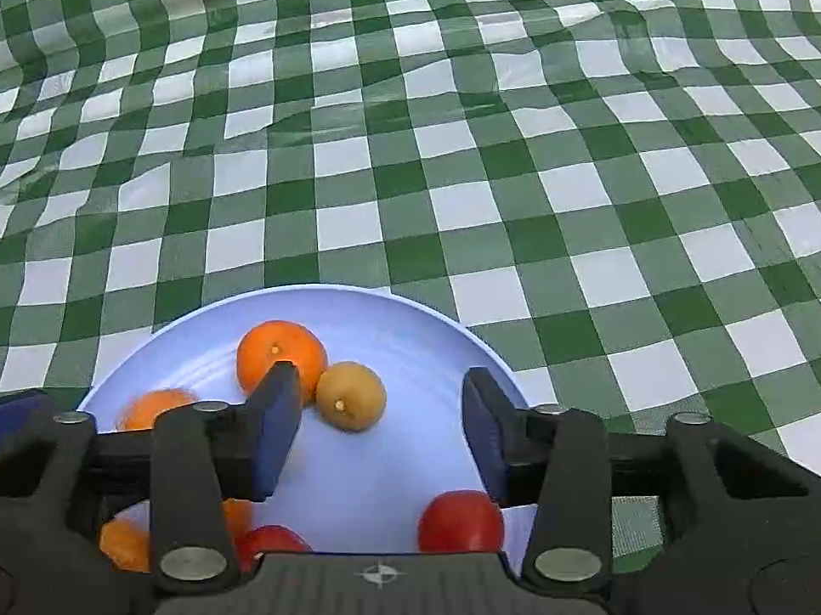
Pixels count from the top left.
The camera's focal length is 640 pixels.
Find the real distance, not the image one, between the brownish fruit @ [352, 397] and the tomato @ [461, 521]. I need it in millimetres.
Roughly 65 mm.
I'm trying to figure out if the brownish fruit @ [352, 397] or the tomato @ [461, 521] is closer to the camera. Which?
The tomato.
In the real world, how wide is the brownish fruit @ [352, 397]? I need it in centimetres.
Roughly 2.8 cm.
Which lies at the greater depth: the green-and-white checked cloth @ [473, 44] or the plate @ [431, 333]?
The green-and-white checked cloth.
